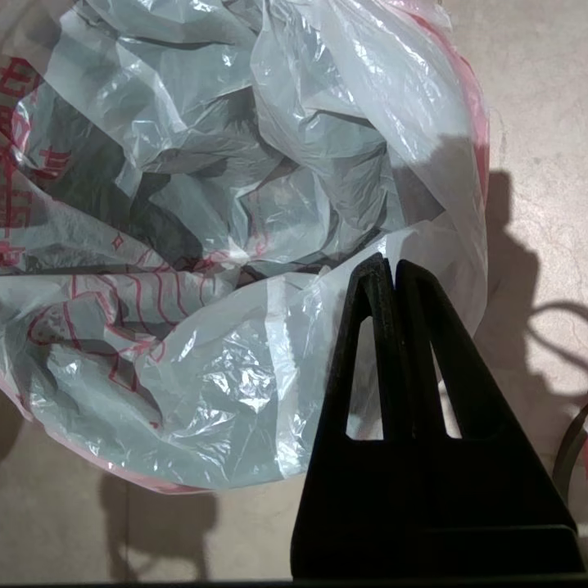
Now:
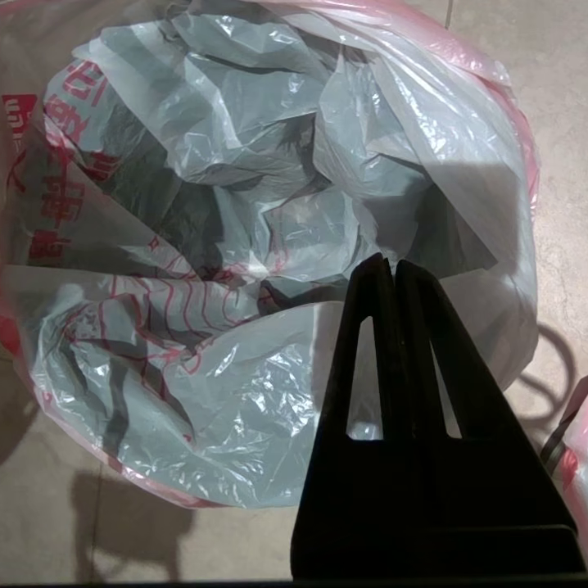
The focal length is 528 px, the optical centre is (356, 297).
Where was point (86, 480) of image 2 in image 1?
[114, 483]
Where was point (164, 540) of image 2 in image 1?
[190, 536]
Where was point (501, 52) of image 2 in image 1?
[498, 26]
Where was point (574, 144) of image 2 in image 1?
[581, 117]
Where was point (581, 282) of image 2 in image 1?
out of view
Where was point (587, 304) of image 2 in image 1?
out of view
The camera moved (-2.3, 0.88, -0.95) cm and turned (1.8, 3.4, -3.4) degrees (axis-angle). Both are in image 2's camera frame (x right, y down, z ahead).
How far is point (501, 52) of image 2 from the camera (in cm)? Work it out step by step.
In image 1: (498, 26)
Lens distortion: small
With the camera's turn undone = (498, 26) rotated by (-1.8, -3.4, 3.4) degrees = (478, 58)
Shift in x = 478 - 501 = -23 px
Pixels from centre = 478 - 356 = 122 px
Depth = (focal length * move right - pixels from centre * move ahead) / shift = (528 * (-2.3) - 122 * (-0.95)) / (-23) = (-1214.4 - (-115.9)) / (-23) = -1098.5 / (-23) = 47.8 cm
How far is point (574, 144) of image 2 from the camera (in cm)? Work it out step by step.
In image 1: (581, 117)
Lens distortion: small
With the camera's turn undone = (581, 117) rotated by (-1.8, -3.4, 3.4) degrees = (552, 152)
Shift in x = 552 - 574 = -22 px
Pixels from centre = 552 - 356 = 196 px
Depth = (focal length * move right - pixels from centre * move ahead) / shift = (528 * (-2.3) - 196 * (-0.95)) / (-22) = (-1214.4 - (-186.2)) / (-22) = -1028.2 / (-22) = 46.7 cm
